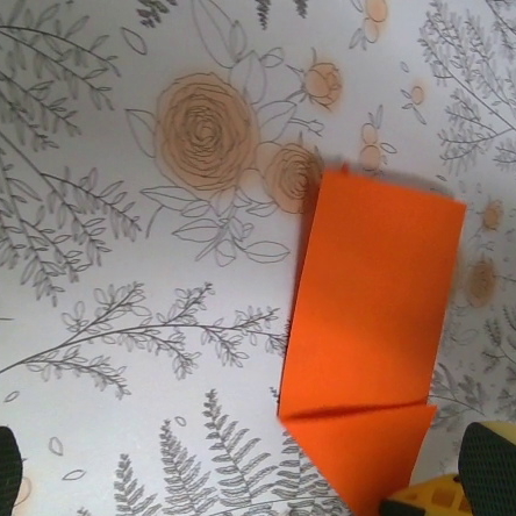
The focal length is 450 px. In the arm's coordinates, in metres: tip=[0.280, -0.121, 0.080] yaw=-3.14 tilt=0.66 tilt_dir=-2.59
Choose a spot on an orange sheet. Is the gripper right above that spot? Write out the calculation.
Orange sheet: pixel (377, 276)
Going straight down, the gripper lands at: (124, 364)
Error right in the image ≈ 0.117 m
Error up in the image ≈ 0.021 m
Image right, in the arm's axes = (cos(yaw), sin(yaw)) = (cos(-3.14), sin(-3.14)) = (-1.000, -0.002)
Image up, in the arm's axes = (-sin(yaw), cos(yaw)) = (0.002, -1.000)
Move = error right × image right + error up × image up = 0.117 × (-1.000, -0.002) + 0.021 × (0.002, -1.000) = (-0.117, -0.021) m
New position = tip + move = (0.280, -0.121) + (-0.117, -0.021) = (0.163, -0.142) m
Length of the move = √((-0.117)² + (-0.021)²) = 0.119 m
Lined up (within 0.02 m)? 0.119 ≥ 0.02, so no
